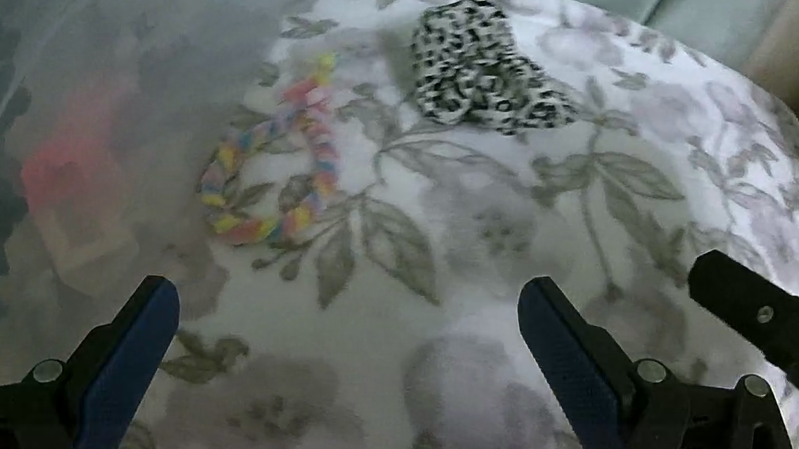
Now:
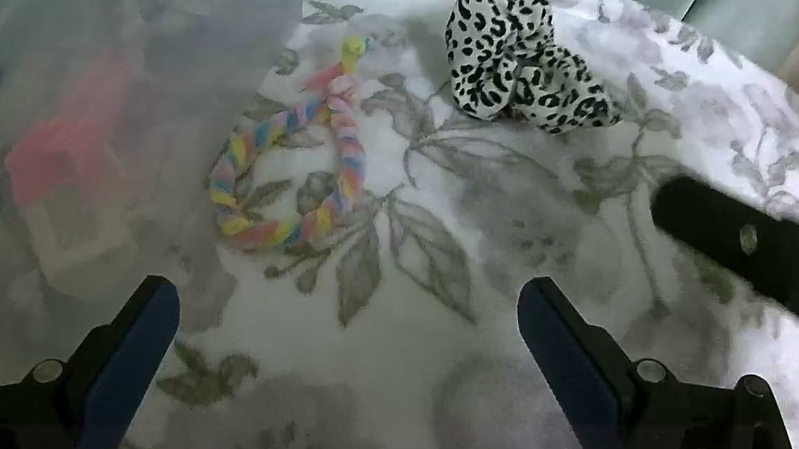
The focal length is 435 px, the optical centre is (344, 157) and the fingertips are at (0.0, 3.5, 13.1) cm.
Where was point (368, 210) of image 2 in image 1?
[343, 207]
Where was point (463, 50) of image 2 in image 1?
[426, 62]
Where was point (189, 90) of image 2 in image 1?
[179, 104]
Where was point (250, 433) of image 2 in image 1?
[243, 406]
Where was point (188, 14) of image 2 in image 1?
[176, 34]
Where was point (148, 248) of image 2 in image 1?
[148, 246]
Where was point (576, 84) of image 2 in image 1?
[527, 91]
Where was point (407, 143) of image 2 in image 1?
[378, 147]
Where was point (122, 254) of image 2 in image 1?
[125, 252]
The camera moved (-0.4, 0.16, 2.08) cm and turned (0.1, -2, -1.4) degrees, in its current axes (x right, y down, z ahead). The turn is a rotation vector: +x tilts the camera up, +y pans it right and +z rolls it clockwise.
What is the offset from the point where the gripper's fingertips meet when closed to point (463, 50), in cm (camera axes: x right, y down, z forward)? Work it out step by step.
Match in image 1: (426, 62)
Lens distortion: too large to triangulate
Depth ≈ 18.0 cm
Right of the camera ≈ 5.2 cm
Down from the camera ≈ -4.7 cm
Offset = (right, down, depth) − fingertips = (5.2, -4.7, 18.0) − (0.0, 3.5, 13.1) = (5.2, -8.2, 4.9) cm
Between the fingers? no
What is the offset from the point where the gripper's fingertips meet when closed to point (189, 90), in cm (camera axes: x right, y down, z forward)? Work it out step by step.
Match in image 1: (179, 104)
Lens distortion: small
Corrected for the turn = (179, 104) rotated by (-0.1, 2, 1.4) degrees = (197, 102)
Parallax in y = 102 − 90 = 12 px
Pixels from centre = 102 − 157 = -55 px
Depth = (focal length × move down − pixels from centre × move ahead) / parallax = (435 × 0.16 − (-55) × 2.08) / 12 = (69.6 − (-114.4)) / 12 = 184 / 12 = 15.3 cm
Right of the camera ≈ -5.8 cm
Down from the camera ≈ -2.5 cm
Offset = (right, down, depth) − fingertips = (-5.8, -2.5, 15.3) − (0.0, 3.5, 13.1) = (-5.8, -6.0, 2.2) cm
Between the fingers? no
